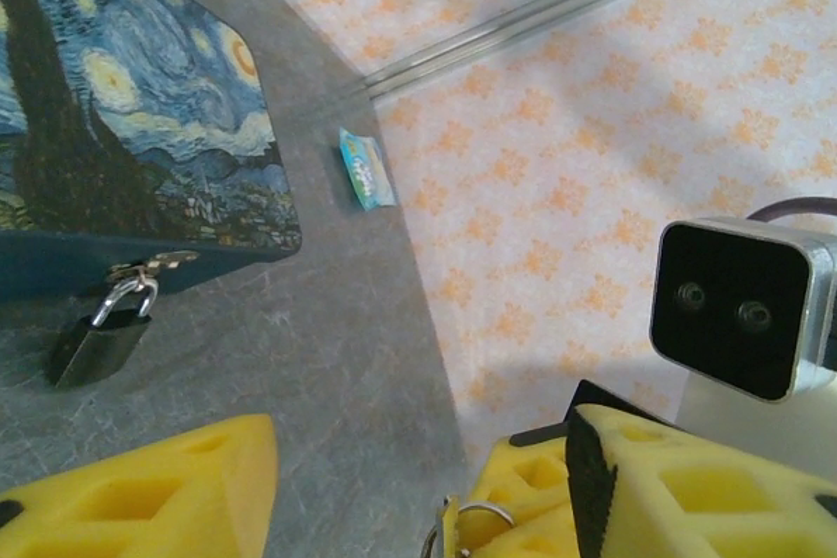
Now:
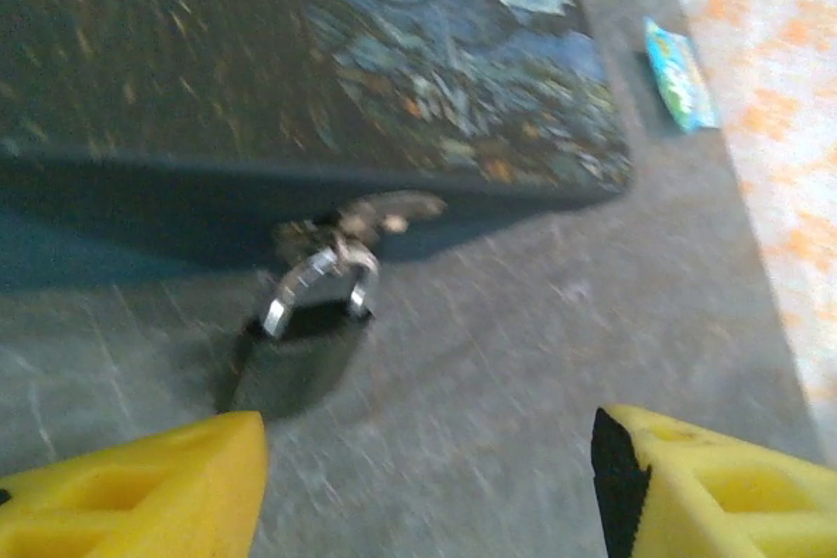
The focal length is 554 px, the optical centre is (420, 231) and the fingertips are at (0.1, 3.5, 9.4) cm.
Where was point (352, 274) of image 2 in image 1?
[144, 292]
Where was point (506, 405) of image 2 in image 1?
[229, 387]
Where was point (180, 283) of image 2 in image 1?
[21, 303]
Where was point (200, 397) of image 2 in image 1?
[35, 370]
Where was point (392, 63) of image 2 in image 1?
[178, 192]
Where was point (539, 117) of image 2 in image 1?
[248, 213]
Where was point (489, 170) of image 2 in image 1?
[222, 240]
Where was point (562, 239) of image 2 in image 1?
[270, 282]
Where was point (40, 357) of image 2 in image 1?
out of view
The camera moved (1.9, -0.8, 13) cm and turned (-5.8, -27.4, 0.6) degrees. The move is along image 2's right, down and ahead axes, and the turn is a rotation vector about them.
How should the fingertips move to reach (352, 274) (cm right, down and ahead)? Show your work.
Match in image 1: (144, 292)
Lens distortion: small
With the camera's turn undone = (144, 292) rotated by (5.8, 27.4, -0.6) degrees = (430, 233)
Parallax in x = 430 - 352 = 78 px
Pixels from centre = 430 - 420 = 10 px
Depth = (focal length × move right - pixels from centre × move ahead) / parallax = (554 × 1.9 - 10 × 13) / 78 = (1052.6 - 130) / 78 = 922.6 / 78 = 11.8 cm
Right of the camera = (x - centre x) × depth / focal length = (352 - 420) × 11.8 / 554 = -1.4 cm
Down from the camera = (y - centre y) × depth / focal length = (274 - 231) × 11.8 / 554 = 0.9 cm
From the fingertips = (right, down, depth) - fingertips = (-1.4, 0.9, 11.8) - (0.1, 3.5, 9.4) = (-1.5, -2.6, 2.4) cm
Would closing now pinch that exact spot? no
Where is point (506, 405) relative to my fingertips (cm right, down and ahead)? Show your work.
Match in image 1: (229, 387)
Lens distortion: small
With the camera's turn undone = (229, 387) rotated by (5.8, 27.4, -0.6) degrees = (504, 322)
Parallax in y = 322 - 405 = -83 px
Pixels from centre = 322 - 231 = 91 px
Depth = (focal length × move down - pixels from centre × move ahead) / parallax = (554 × (-0.8) - 91 × 13) / (-83) = (-443.2 - 1183) / (-83) = -1626.2 / (-83) = 19.6 cm
Right of the camera = (x - centre x) × depth / focal length = (506 - 420) × 19.6 / 554 = 3.0 cm
Down from the camera = (y - centre y) × depth / focal length = (405 - 231) × 19.6 / 554 = 6.2 cm
From the fingertips = (right, down, depth) - fingertips = (3.0, 6.2, 19.6) - (0.1, 3.5, 9.4) = (2.9, 2.7, 10.2) cm
Would closing now pinch that exact spot? no
